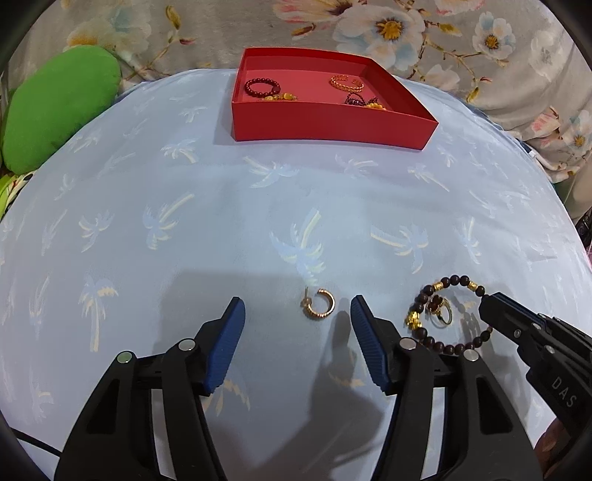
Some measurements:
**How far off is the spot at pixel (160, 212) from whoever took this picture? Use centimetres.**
15.5 centimetres

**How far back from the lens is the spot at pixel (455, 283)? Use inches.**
5.3 inches

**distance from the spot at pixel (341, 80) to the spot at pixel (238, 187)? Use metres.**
0.326 metres

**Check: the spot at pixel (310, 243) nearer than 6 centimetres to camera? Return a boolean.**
false

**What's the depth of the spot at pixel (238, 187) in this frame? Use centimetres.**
17.4 centimetres

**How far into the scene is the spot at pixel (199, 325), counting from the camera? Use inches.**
4.5 inches

